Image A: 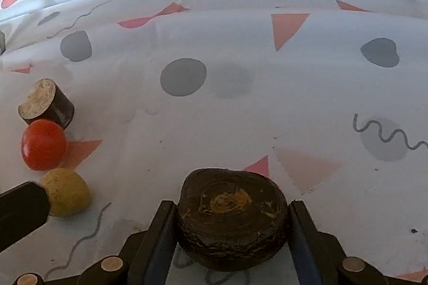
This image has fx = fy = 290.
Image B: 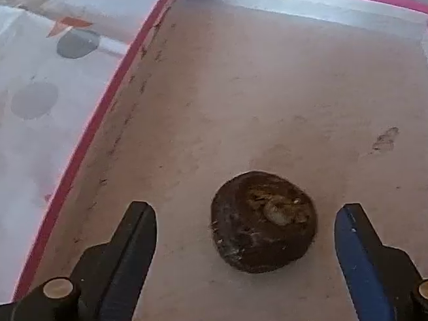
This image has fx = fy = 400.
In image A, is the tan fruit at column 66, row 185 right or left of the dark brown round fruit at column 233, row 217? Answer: left
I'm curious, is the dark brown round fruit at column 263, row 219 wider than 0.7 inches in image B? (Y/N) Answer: Y
